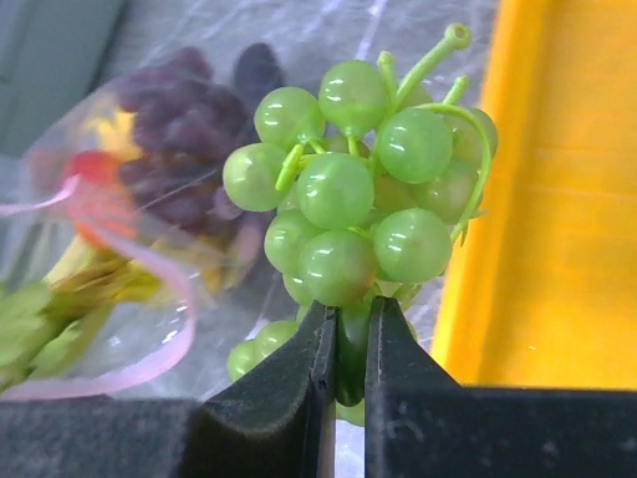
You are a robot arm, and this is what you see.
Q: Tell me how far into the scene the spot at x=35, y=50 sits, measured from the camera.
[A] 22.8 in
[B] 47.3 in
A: [A]
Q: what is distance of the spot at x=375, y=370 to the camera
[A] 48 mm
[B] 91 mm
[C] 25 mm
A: [B]
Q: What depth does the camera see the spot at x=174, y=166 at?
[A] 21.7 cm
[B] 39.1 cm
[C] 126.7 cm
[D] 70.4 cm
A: [B]
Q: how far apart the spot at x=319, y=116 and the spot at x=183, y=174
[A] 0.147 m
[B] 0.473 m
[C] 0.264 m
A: [C]
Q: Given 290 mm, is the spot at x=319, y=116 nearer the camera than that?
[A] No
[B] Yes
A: [B]
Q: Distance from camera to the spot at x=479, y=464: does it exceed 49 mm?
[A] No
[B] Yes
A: [A]
